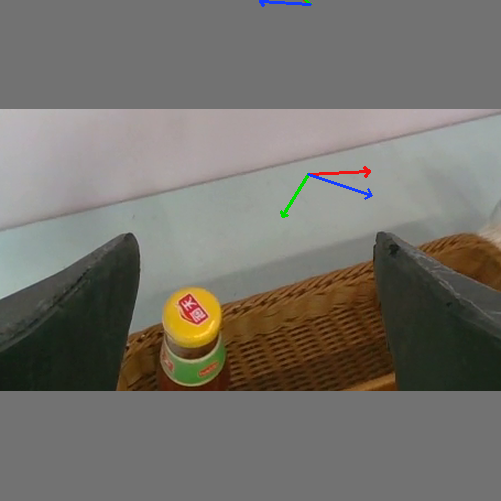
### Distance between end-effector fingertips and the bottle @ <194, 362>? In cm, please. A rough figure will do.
16

